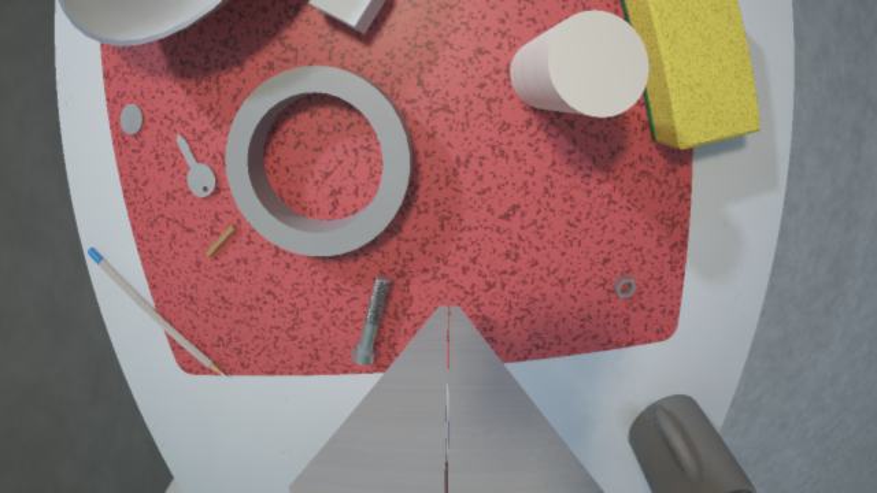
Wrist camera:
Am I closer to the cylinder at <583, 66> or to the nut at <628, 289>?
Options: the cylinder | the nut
the cylinder
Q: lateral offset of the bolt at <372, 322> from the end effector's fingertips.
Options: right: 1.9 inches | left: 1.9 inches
left: 1.9 inches
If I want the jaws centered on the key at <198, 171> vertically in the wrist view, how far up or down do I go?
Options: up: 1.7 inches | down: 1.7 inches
up: 1.7 inches
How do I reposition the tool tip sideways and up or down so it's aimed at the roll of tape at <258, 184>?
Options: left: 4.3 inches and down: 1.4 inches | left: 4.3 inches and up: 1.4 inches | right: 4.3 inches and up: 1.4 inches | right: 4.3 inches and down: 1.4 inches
left: 4.3 inches and up: 1.4 inches
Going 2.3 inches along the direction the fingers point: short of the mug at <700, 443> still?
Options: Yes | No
No
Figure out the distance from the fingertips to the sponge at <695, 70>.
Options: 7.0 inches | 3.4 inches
7.0 inches
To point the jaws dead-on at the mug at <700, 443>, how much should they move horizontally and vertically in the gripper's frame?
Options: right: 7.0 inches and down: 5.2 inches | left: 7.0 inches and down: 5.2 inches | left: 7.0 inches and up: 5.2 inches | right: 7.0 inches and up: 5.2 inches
right: 7.0 inches and down: 5.2 inches
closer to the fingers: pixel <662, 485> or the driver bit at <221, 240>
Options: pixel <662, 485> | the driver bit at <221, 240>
the driver bit at <221, 240>
